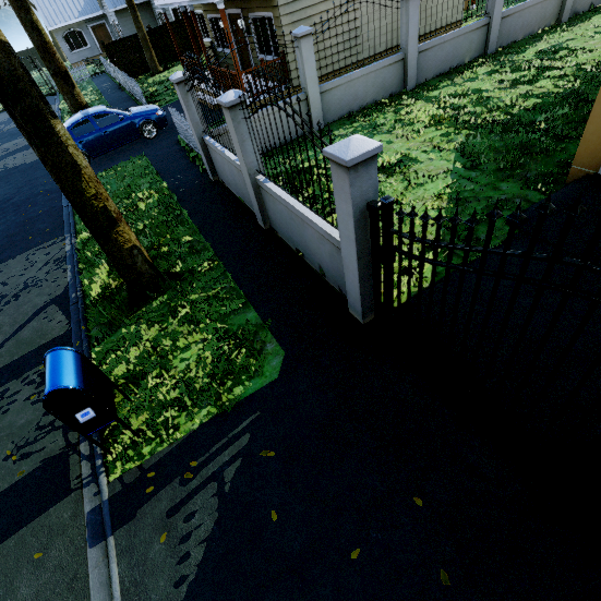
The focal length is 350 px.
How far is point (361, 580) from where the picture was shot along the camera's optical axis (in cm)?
304

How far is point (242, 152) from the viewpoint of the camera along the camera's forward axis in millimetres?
6316

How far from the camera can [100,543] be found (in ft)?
12.3

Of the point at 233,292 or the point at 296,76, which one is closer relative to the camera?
the point at 233,292

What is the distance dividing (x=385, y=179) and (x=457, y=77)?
241 inches

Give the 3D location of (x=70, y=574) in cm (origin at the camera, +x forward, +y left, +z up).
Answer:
(357, 249, -296)

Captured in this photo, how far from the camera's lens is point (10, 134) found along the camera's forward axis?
20.3 metres

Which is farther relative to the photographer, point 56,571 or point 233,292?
point 233,292

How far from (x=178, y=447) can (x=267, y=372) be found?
149 cm

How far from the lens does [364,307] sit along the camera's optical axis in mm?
4889

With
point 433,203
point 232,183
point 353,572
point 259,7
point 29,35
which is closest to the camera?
point 353,572

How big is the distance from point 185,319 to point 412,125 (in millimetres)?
7608

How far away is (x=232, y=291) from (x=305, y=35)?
7.07m

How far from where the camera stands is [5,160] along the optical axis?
16.3 metres

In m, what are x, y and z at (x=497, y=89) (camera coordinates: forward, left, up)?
(9.85, -5.31, 5.66)

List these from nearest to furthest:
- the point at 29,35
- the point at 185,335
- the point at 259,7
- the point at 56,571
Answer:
the point at 56,571 < the point at 185,335 < the point at 259,7 < the point at 29,35

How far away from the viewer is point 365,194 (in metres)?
3.79

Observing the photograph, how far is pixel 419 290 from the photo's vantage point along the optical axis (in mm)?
3775

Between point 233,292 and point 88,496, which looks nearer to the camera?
point 88,496

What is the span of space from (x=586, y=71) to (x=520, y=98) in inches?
82.9

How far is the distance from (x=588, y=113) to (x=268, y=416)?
9.07 meters

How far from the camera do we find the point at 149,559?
3.52 m

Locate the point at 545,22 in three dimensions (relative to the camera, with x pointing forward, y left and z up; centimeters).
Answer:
(1265, -838, 949)
